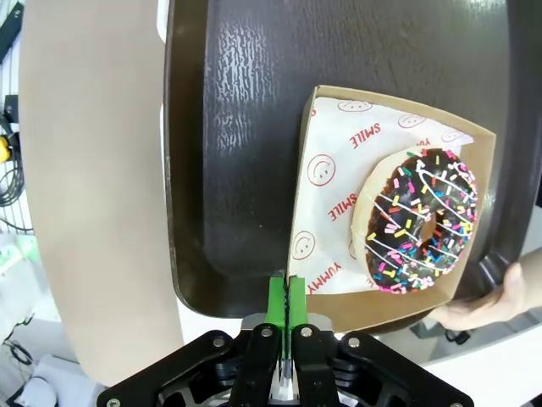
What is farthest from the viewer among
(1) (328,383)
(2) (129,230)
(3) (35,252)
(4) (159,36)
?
(3) (35,252)

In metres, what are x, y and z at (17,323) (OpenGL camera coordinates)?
(-0.551, -0.243, -0.465)

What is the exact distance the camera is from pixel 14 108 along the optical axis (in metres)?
0.441

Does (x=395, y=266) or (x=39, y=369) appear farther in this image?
(x=39, y=369)

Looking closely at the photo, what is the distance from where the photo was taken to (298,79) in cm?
18.6

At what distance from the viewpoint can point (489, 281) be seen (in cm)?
24.1

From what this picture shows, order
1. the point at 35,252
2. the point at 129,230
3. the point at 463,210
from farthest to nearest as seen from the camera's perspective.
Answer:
1. the point at 35,252
2. the point at 129,230
3. the point at 463,210

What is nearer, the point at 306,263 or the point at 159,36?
the point at 306,263

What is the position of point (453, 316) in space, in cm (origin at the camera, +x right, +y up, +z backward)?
(15.3, -8.9, -21.7)

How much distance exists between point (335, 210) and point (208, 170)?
0.281ft

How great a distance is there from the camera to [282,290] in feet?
0.466

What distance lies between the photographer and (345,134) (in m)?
0.172

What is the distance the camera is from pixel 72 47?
320mm

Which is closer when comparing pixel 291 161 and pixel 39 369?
pixel 291 161

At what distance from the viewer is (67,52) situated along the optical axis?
321 millimetres

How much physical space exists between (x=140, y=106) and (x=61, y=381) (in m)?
1.975

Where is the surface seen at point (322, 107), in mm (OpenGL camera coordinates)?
(29, 59, -168)

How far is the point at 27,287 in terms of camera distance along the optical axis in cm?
51.9

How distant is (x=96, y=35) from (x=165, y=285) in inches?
15.16

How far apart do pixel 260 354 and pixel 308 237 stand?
0.317 feet

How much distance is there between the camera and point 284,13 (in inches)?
6.74

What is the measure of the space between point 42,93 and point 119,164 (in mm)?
171

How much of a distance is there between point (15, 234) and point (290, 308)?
2.390ft
